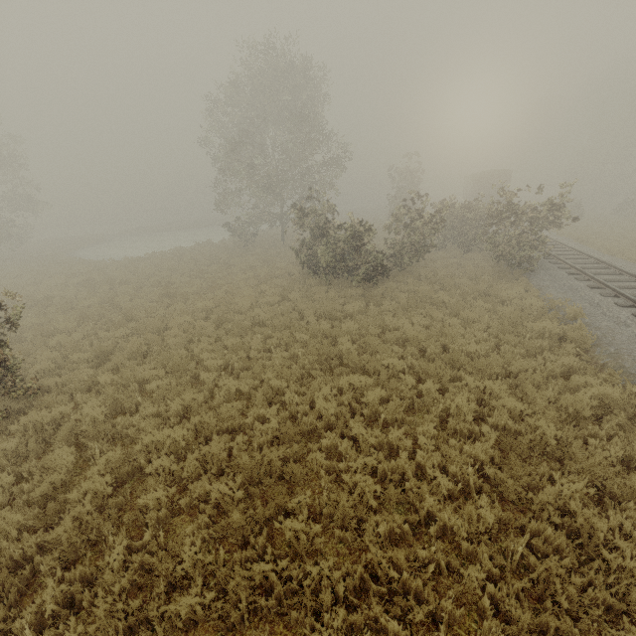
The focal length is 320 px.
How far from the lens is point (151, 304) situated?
13.6 meters

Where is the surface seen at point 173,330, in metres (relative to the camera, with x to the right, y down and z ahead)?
(-5.20, 0.45, 11.43)

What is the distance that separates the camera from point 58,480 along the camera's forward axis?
221 inches

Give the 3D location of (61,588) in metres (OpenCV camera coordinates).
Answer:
(-3.23, 3.41, 4.00)

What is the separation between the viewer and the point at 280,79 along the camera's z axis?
70.2ft

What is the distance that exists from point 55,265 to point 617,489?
33393 millimetres

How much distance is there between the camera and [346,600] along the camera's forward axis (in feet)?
13.3

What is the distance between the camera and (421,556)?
14.2 feet

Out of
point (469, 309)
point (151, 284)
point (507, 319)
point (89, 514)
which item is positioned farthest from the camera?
point (151, 284)

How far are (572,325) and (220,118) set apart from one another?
25947 millimetres

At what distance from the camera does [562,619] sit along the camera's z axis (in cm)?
360

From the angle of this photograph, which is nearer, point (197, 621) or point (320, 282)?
point (197, 621)

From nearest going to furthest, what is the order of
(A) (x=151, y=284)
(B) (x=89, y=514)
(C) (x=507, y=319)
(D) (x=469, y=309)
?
(B) (x=89, y=514), (C) (x=507, y=319), (D) (x=469, y=309), (A) (x=151, y=284)

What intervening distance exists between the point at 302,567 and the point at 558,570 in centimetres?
309

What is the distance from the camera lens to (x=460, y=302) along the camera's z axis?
1245 cm

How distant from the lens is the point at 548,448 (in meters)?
5.79

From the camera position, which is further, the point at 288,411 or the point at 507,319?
the point at 507,319

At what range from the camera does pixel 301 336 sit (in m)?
10.3

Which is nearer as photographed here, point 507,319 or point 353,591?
point 353,591

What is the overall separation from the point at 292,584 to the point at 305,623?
1.45 feet

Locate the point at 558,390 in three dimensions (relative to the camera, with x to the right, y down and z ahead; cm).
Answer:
(565, 169, 746)

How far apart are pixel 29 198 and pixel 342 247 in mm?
33742
